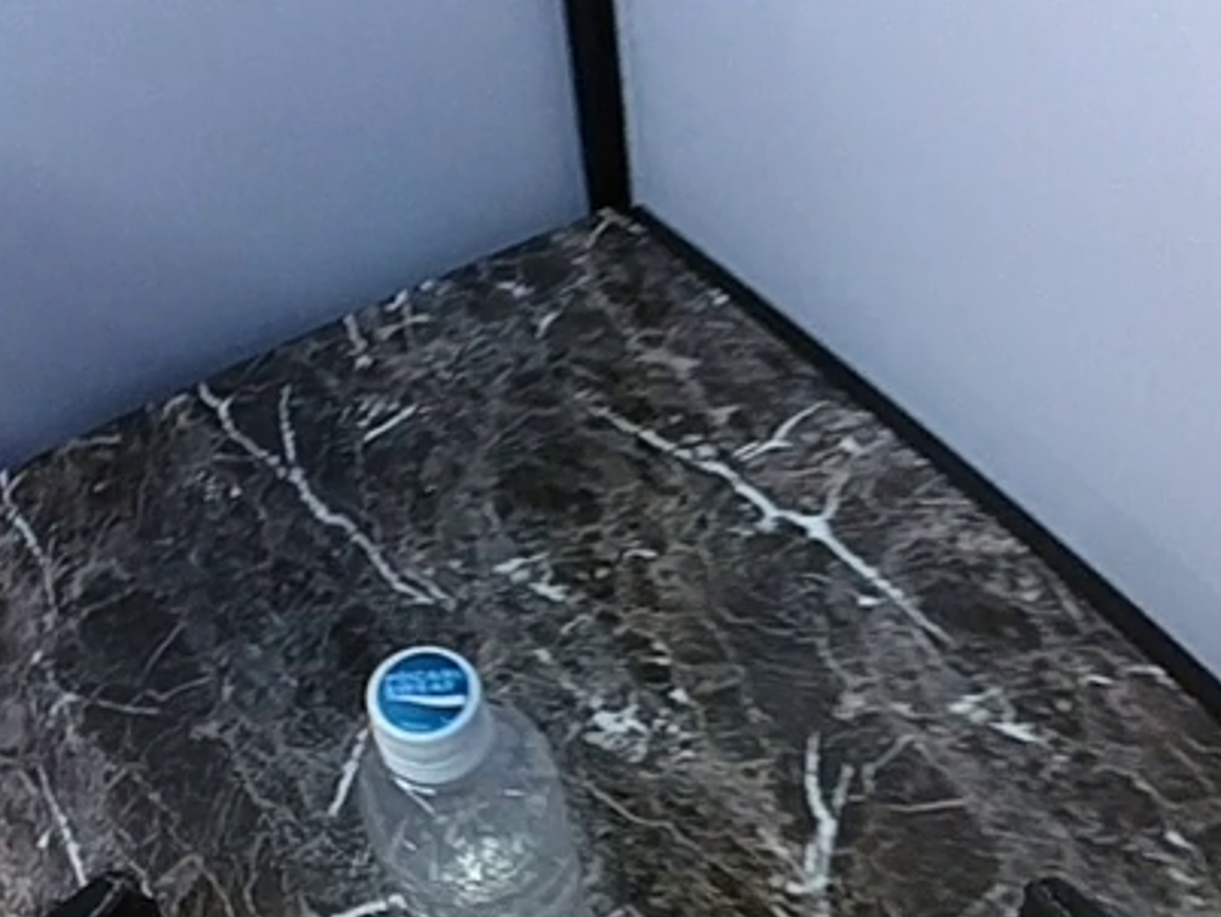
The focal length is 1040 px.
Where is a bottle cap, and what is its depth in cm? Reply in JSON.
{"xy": [432, 724], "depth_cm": 25.3}
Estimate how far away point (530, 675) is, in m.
0.509
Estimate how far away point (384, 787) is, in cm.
28.4
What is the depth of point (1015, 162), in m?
0.473
